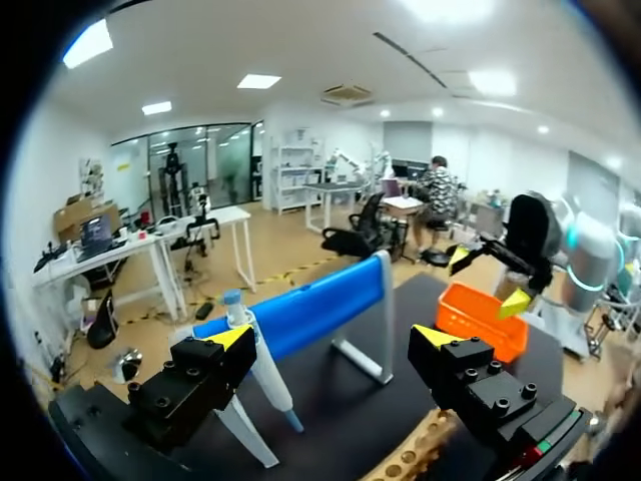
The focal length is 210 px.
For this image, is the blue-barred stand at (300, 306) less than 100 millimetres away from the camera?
no

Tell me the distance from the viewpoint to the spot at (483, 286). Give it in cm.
206.8 centimetres

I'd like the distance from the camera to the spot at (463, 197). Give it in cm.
336.7 centimetres

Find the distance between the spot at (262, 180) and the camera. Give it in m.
4.608 metres

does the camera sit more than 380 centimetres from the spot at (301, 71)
no

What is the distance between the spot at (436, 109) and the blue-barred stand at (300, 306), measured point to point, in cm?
486.3 centimetres

